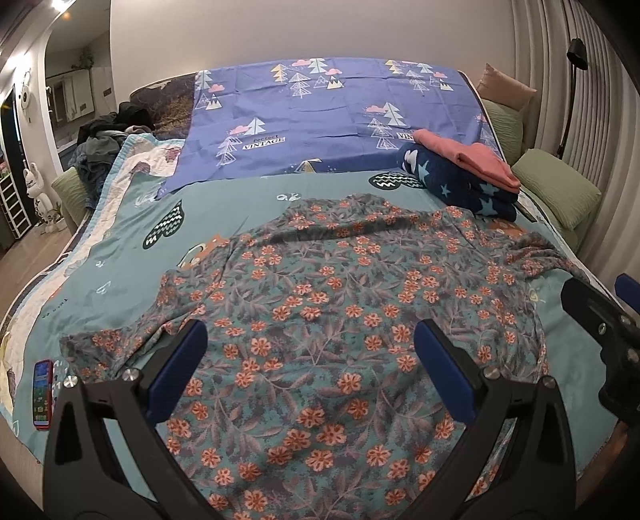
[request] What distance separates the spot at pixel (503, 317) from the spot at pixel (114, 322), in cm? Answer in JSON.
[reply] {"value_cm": 61.3}
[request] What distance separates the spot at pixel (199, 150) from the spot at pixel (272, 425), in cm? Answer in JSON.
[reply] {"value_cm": 102.6}
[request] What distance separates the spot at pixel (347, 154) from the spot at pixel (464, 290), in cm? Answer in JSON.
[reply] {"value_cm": 62.4}
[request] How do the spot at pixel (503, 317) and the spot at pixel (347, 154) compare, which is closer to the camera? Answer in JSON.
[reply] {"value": "spot at pixel (503, 317)"}
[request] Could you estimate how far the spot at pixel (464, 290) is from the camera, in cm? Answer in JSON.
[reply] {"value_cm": 25.5}
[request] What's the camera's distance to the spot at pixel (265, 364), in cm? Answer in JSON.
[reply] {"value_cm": 20.5}
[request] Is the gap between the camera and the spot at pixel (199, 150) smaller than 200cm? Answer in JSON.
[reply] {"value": true}
